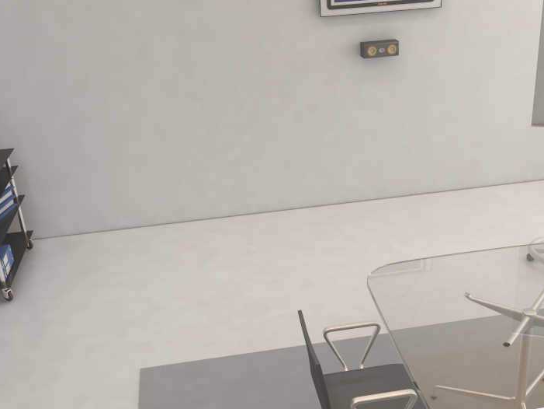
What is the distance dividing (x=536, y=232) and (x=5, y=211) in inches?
164

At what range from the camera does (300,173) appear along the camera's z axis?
20.0 ft

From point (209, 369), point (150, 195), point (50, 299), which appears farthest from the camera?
point (150, 195)

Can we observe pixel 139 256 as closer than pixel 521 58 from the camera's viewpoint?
Yes

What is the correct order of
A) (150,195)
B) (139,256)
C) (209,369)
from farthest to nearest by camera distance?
(150,195) → (139,256) → (209,369)

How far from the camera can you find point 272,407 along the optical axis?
3740 mm

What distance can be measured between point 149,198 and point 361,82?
6.78 feet

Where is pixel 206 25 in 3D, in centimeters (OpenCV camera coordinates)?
(-52, -141, 549)

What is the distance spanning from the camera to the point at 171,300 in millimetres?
4867

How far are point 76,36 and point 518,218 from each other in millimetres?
3858

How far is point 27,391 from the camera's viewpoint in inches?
159

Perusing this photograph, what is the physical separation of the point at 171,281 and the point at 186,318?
0.54m

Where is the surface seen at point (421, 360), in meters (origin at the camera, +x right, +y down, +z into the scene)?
(0.63, 0.65, 2.86)

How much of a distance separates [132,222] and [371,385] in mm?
3373

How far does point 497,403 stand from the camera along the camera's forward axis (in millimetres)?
2582

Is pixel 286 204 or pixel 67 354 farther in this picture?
pixel 286 204

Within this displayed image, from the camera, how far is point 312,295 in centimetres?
481

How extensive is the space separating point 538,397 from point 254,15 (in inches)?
152

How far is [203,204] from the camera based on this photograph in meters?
6.06

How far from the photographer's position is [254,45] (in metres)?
5.60

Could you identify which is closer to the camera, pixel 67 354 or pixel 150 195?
pixel 67 354

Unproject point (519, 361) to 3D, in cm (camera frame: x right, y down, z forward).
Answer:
(103, 65, 281)

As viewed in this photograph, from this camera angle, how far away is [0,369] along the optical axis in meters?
4.25
